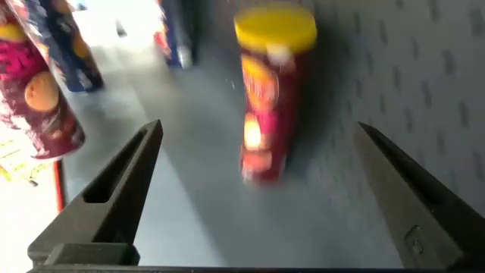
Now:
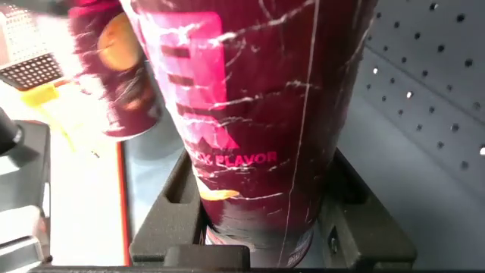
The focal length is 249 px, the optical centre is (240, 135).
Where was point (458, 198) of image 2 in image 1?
[296, 174]
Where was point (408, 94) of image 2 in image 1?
hidden
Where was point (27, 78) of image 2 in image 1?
out of view
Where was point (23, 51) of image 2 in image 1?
out of view
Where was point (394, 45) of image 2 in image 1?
hidden
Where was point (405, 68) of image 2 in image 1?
hidden
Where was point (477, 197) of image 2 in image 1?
[305, 172]
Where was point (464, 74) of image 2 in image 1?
hidden
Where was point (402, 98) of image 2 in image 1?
hidden
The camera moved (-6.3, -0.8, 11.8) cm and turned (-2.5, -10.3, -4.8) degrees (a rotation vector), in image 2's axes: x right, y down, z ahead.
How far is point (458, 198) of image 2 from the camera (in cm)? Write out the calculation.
In image 1: (296, 174)
Lens distortion: small
Without the rotation = (296, 174) rotated by (2.5, 10.3, 4.8) degrees = (342, 172)
Shift in x = 342 - 458 = -116 px
Pixels from centre = 342 - 240 = 102 px
Depth = (focal length * move right - pixels from centre * move ahead) / shift = (249 * (-6.3) - 102 * 11.8) / (-116) = (-1568.7 - 1203.6) / (-116) = -2772.3 / (-116) = 23.9 cm
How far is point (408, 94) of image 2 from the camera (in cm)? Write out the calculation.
In image 1: hidden, so can't triangulate
Estimated depth ~ 25.5 cm
